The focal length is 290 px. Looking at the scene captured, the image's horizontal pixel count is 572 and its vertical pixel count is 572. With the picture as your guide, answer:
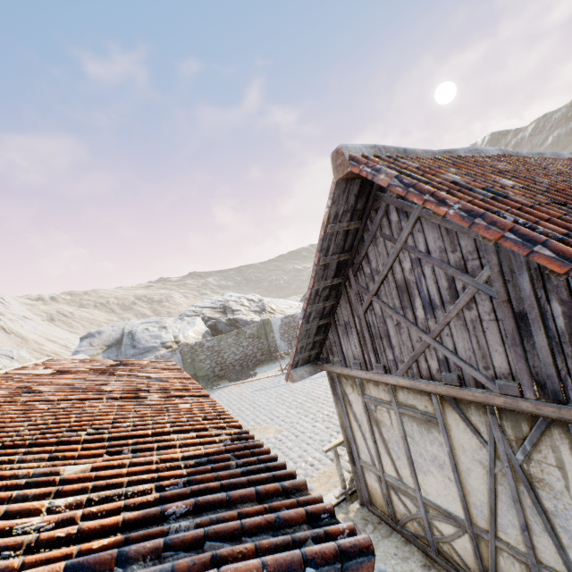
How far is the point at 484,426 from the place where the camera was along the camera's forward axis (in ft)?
11.0

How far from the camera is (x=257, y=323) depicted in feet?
72.9

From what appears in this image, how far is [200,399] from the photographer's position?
5383mm

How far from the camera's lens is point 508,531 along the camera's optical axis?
3.38 meters

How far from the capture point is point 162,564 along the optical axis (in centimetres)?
145

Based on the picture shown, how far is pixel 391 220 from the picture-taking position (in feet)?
11.8

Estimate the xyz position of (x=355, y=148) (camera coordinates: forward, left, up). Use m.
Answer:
(3.21, -0.78, 1.54)

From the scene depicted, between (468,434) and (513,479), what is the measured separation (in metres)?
0.55

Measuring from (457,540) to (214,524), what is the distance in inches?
165

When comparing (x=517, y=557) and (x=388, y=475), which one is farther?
(x=388, y=475)

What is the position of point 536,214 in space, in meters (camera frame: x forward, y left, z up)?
(2.30, -2.02, 0.58)

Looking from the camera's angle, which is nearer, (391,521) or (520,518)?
(520,518)

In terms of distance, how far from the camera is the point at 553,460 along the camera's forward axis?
111 inches

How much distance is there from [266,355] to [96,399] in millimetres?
17792

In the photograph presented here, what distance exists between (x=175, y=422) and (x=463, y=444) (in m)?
3.75

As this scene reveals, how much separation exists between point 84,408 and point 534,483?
5.66 metres

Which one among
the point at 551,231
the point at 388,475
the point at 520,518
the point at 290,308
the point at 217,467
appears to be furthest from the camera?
the point at 290,308

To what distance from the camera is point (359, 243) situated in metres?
4.15

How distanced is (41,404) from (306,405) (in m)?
9.31

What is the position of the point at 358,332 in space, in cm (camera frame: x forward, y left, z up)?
(457, -116, -75)

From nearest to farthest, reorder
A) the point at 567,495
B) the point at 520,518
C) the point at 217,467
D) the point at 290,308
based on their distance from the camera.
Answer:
the point at 217,467 < the point at 567,495 < the point at 520,518 < the point at 290,308

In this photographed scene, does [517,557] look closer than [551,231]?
No

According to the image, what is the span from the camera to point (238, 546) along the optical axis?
1.61 metres
